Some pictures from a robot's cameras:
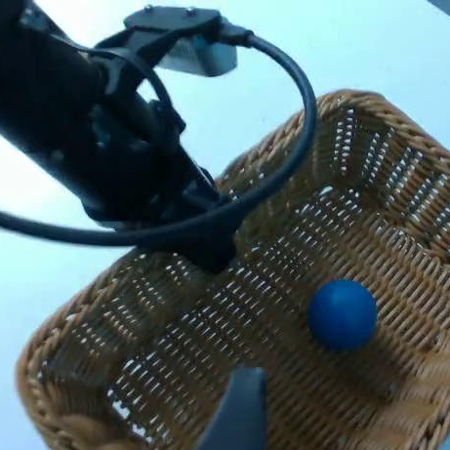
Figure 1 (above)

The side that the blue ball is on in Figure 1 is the right.
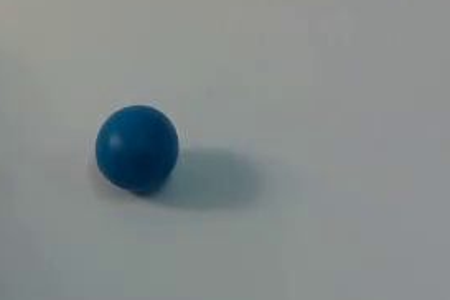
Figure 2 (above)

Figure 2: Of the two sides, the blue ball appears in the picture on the left.
